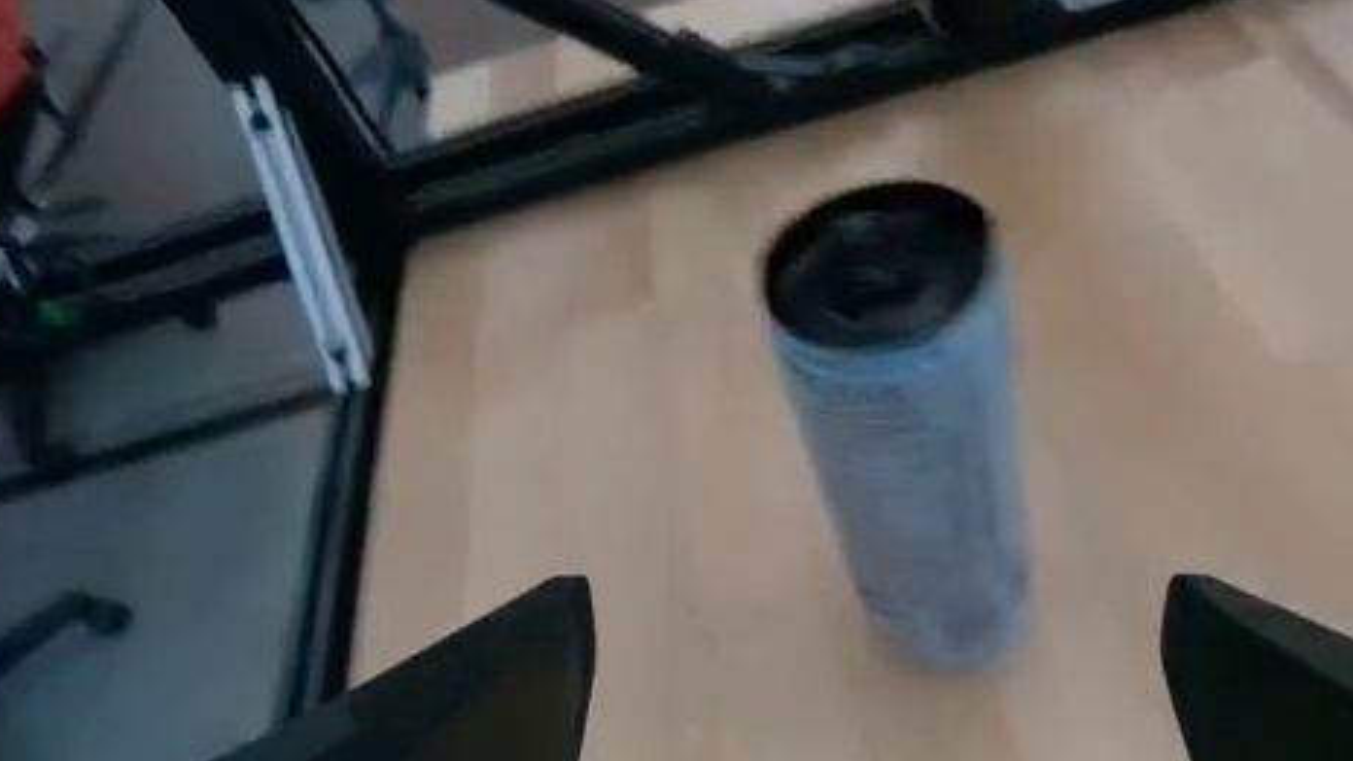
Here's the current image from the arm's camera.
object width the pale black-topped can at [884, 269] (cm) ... 5.3
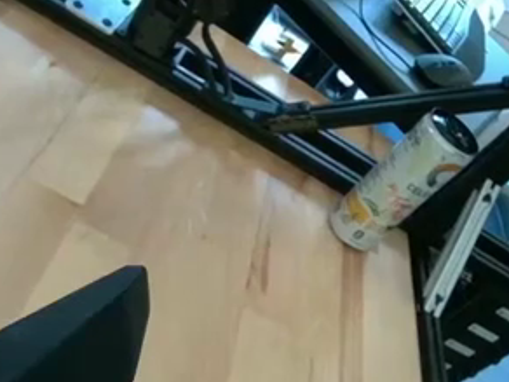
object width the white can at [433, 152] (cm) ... 5.3
